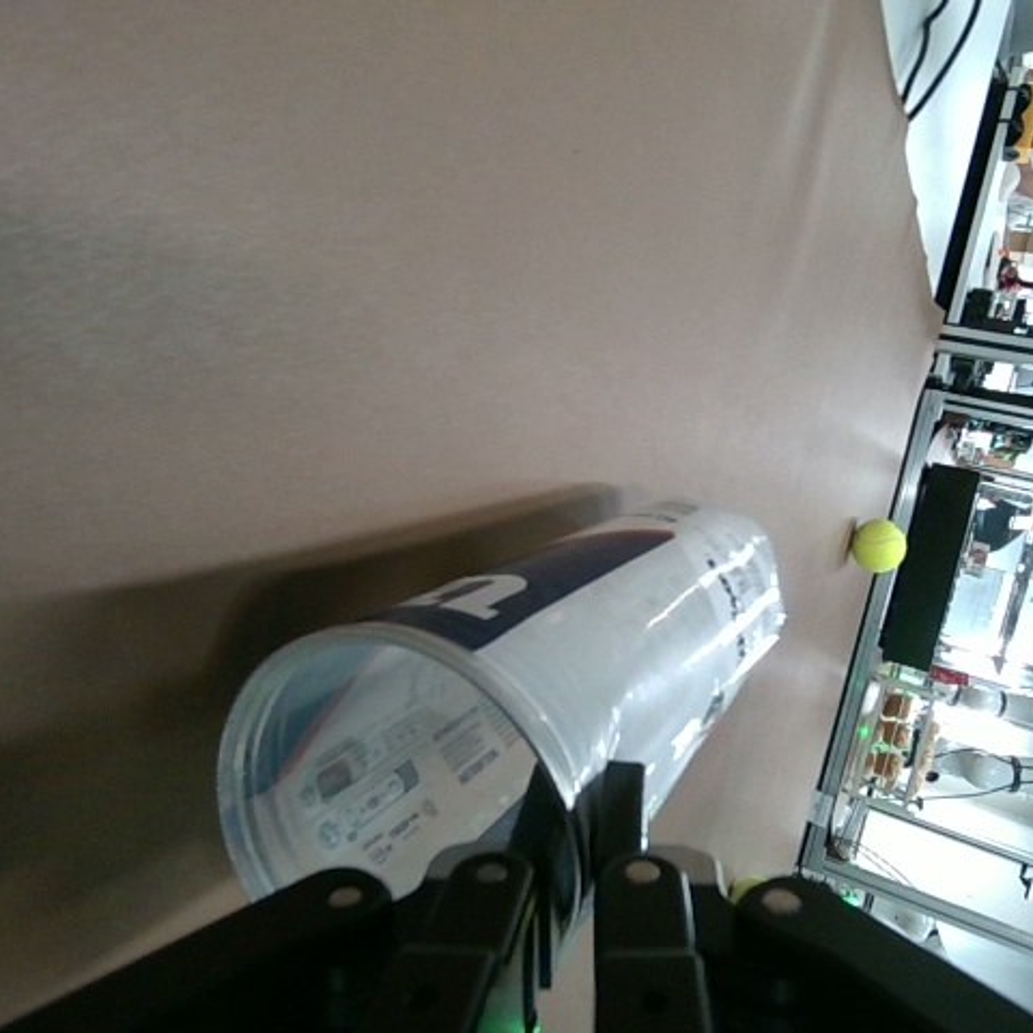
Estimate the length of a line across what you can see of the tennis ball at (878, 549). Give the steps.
Actual size ≈ 6.7 cm
Edges: (878, 519), (878, 573)
Size in the image = 573 - 519 = 54 px
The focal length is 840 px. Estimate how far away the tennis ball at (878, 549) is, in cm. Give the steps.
Depth = focal length * actual size / size in the image = 840 * 6.7 / 54 = 104.2 cm
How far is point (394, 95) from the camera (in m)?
0.17
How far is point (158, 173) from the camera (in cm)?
13.3
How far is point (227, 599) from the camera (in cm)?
16.7
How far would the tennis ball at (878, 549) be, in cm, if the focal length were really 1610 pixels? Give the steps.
Depth = focal length * actual size / size in the image = 1610 * 6.7 / 54 = 199.8 cm
